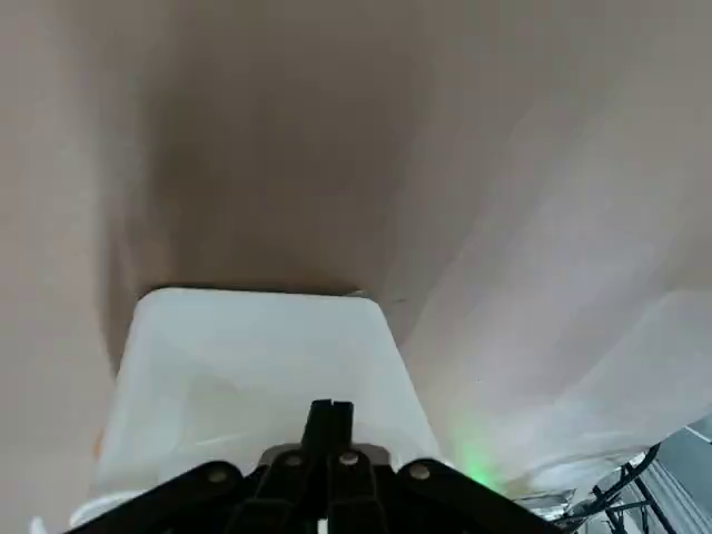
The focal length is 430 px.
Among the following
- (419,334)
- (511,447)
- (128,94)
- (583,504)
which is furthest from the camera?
(583,504)

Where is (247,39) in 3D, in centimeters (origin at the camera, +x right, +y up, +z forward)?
(-3.7, 7.7, 14.4)

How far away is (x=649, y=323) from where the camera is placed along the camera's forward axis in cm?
35.1

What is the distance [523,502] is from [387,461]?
0.696 m

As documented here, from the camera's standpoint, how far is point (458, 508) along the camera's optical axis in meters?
0.088

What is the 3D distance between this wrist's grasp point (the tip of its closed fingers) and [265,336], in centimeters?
6.2

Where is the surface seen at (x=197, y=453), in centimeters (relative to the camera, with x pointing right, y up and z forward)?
(-5.6, -6.5, 15.1)

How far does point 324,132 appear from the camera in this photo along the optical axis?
17.4 centimetres

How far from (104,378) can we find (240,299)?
0.113 m

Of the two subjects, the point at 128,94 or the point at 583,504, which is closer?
the point at 128,94

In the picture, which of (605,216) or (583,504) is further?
(583,504)

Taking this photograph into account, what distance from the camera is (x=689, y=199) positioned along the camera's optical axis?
250 millimetres

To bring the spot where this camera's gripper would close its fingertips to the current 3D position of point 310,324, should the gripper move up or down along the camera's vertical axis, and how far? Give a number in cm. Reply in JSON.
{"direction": "up", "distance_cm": 2.7}

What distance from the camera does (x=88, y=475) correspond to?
1.106ft

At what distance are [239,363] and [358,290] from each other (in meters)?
0.085

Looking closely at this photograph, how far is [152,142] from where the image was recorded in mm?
162

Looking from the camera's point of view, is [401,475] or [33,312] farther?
[33,312]

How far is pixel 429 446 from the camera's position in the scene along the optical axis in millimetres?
176

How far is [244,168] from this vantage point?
0.177 meters

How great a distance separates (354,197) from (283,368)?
0.084 meters

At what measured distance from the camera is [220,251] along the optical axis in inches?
8.11

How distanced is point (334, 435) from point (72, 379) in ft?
0.679

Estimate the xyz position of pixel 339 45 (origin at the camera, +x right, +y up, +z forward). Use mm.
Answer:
(-6, 79, 151)

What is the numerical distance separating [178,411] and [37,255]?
9.7 centimetres

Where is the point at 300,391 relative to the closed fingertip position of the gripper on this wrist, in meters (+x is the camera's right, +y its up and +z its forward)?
(-0.015, 0.003, 0.026)

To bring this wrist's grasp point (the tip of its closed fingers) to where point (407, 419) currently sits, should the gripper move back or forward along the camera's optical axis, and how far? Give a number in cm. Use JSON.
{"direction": "forward", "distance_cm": 2.7}

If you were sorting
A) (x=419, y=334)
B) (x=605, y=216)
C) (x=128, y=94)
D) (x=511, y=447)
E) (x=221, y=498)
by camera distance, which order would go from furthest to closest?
(x=511, y=447), (x=419, y=334), (x=605, y=216), (x=128, y=94), (x=221, y=498)
